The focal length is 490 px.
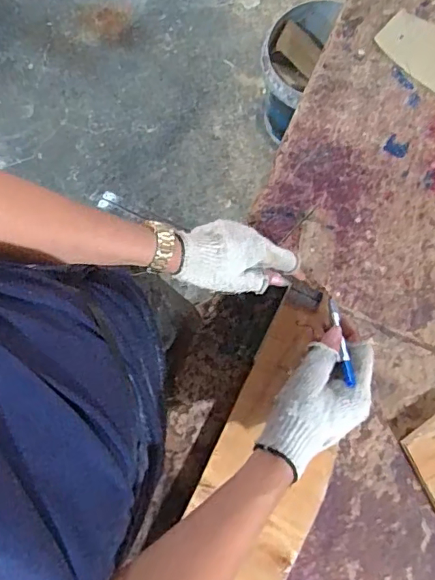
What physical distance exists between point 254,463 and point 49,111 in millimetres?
1322

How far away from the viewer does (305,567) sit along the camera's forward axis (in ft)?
1.799

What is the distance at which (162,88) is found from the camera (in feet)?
4.646

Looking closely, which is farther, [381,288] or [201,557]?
[381,288]

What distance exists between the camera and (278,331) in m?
0.572

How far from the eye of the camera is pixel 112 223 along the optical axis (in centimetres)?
47.4

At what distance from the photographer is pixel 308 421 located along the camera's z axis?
47.1 cm

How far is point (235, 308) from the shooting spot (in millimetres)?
596

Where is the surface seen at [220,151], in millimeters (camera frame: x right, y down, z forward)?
(8, -404, 1389)

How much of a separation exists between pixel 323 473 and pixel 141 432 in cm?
21.6

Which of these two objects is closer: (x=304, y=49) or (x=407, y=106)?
(x=407, y=106)

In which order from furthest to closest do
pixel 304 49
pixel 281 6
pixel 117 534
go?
pixel 281 6 > pixel 304 49 > pixel 117 534

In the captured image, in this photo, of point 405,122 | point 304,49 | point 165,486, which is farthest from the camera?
point 304,49

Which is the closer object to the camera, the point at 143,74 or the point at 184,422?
the point at 184,422

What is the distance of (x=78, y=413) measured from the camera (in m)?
0.340

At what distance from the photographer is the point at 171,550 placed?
1.317ft

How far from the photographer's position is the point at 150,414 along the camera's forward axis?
48.0cm

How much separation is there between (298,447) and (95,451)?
0.199 meters

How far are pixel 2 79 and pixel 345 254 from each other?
133.7 cm

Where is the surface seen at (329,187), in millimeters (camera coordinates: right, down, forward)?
(140, -131, 616)

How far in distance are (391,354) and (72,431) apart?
1.264 ft

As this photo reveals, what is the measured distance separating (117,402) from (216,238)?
216 millimetres

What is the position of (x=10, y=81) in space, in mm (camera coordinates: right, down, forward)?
(-647, -651, 1455)
